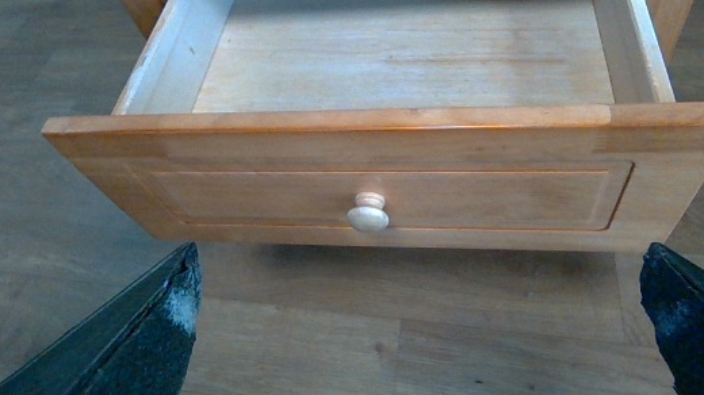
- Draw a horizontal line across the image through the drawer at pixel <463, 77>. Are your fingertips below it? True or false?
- True
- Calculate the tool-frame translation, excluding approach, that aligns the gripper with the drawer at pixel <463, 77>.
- Right 6.7 cm, down 10.3 cm
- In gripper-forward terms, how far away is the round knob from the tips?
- 17.4 cm
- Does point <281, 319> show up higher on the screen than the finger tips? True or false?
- False
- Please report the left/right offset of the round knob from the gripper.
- Left 0.8 cm
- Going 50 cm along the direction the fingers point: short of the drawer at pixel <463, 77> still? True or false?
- False
